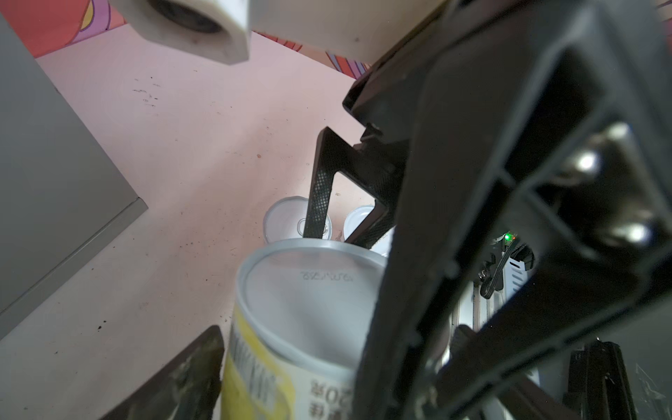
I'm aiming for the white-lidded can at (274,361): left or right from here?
left

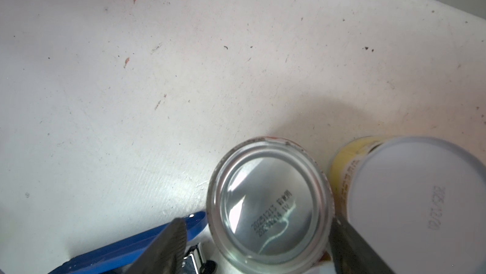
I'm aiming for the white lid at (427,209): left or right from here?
right

